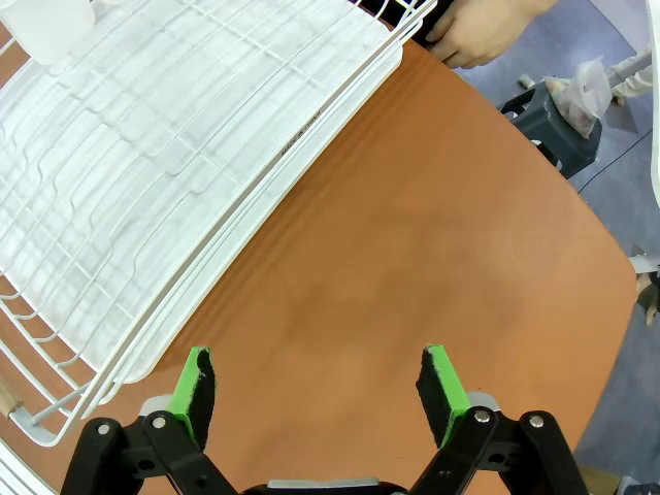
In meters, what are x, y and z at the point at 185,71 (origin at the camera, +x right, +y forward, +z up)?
(-0.134, 0.298, 0.169)

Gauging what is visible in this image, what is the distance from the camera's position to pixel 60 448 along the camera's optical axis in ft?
0.81

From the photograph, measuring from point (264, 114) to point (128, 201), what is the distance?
141 mm

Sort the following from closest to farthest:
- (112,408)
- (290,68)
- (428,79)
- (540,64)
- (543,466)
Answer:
(543,466) → (112,408) → (290,68) → (428,79) → (540,64)

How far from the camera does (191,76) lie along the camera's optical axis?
298mm

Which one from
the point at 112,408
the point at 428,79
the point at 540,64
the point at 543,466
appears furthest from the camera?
the point at 540,64

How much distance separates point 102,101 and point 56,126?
5.5cm

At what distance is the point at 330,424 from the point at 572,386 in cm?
27.7

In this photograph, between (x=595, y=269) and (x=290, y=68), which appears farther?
(x=595, y=269)

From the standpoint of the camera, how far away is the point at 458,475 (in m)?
0.07

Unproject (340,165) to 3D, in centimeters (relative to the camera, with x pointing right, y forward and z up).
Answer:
(0.9, 32.3, 7.9)

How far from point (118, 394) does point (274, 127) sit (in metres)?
0.27

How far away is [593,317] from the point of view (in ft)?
1.17

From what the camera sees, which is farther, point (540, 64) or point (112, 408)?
point (540, 64)

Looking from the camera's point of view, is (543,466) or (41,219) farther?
(41,219)

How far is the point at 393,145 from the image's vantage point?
13.22 inches

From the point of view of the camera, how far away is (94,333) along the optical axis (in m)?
0.27

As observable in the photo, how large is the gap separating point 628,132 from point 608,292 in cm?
196.5

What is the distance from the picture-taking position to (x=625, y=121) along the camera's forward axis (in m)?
1.57

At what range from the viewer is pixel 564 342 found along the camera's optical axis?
344 millimetres

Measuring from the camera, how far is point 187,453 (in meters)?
0.08

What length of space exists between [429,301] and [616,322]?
0.892 feet

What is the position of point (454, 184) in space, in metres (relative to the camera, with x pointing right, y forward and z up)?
(0.119, 0.342, 0.068)
